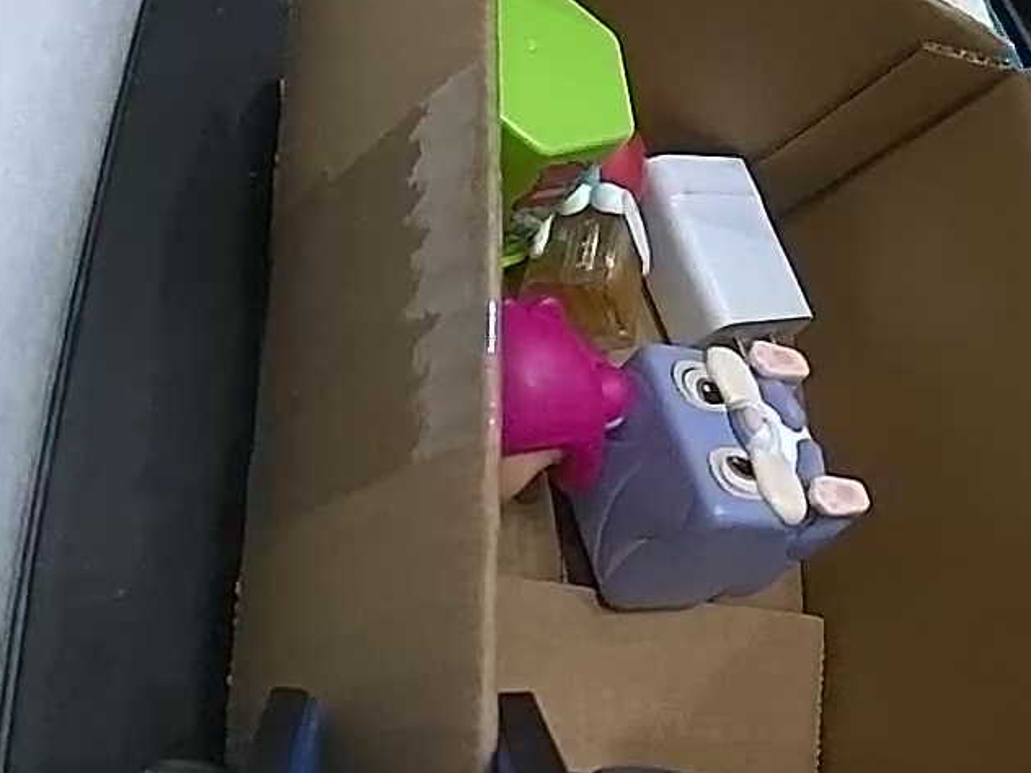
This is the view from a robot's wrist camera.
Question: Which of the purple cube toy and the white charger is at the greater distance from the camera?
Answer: The white charger

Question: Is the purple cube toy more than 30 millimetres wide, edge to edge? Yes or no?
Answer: Yes

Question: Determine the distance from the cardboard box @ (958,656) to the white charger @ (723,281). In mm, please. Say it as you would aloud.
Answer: One hundred four millimetres

